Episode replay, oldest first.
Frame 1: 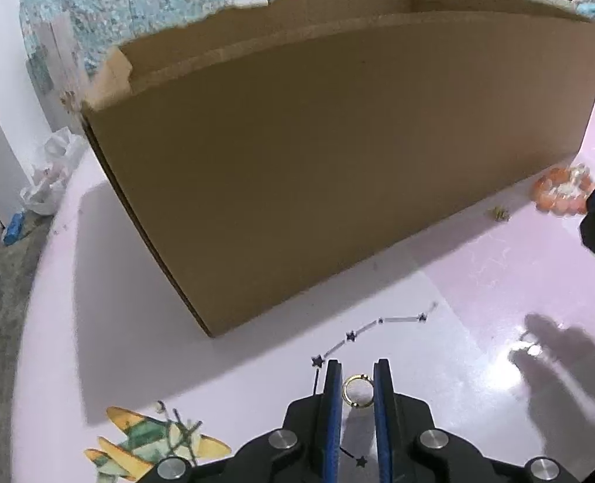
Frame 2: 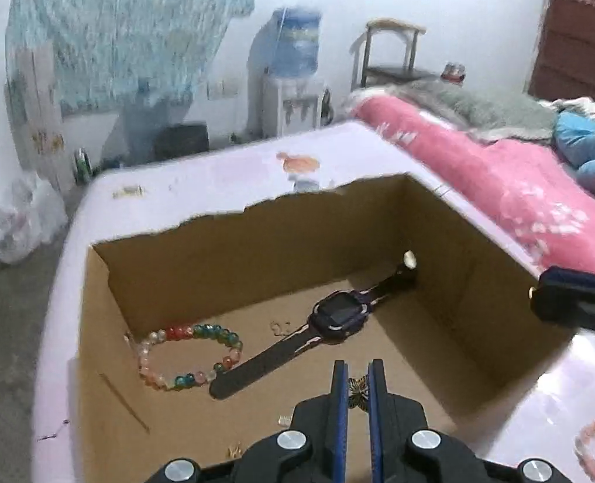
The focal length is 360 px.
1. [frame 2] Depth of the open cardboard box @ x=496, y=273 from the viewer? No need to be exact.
0.25 metres.
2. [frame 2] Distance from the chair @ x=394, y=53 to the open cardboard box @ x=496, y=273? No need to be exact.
2.24 metres.
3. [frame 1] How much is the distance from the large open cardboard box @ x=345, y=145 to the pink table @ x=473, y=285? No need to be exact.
0.09 metres.
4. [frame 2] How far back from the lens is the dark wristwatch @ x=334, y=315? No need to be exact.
0.32 metres.
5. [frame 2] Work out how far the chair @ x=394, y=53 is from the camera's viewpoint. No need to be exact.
2.05 metres.
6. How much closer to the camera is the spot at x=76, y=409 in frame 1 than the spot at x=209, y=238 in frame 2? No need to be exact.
0.15 metres.
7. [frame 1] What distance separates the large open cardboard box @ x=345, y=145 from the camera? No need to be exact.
0.12 metres.
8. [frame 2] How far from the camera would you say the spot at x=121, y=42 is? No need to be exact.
1.50 metres.
